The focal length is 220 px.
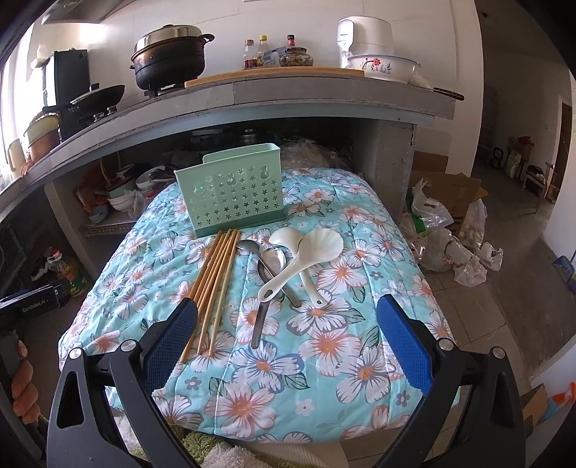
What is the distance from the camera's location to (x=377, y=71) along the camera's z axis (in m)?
0.435

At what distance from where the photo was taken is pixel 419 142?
1.036 m

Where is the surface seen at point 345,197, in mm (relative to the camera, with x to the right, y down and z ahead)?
(135, -91, 483)

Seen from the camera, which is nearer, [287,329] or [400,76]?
[287,329]

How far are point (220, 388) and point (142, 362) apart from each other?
0.559 feet

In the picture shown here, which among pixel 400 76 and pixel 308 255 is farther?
pixel 400 76

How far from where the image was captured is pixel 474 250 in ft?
3.266

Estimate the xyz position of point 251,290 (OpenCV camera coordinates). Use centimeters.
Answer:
(-4.9, 7.4, 30.5)

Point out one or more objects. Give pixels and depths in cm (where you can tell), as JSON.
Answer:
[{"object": "mint green utensil holder", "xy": [230, 194], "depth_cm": 38.6}, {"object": "pot", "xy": [169, 53]}, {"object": "concrete counter", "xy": [324, 93], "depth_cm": 44.0}]

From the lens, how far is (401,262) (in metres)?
0.318

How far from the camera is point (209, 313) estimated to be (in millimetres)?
273

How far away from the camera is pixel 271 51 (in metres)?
0.683

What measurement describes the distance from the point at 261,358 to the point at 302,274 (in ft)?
0.453

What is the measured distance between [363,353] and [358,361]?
1.2 centimetres

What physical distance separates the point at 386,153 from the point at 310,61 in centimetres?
47.5

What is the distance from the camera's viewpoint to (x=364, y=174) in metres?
0.713

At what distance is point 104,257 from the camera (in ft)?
3.112

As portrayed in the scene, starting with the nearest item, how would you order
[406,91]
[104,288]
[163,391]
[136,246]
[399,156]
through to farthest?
[163,391] → [104,288] → [136,246] → [406,91] → [399,156]
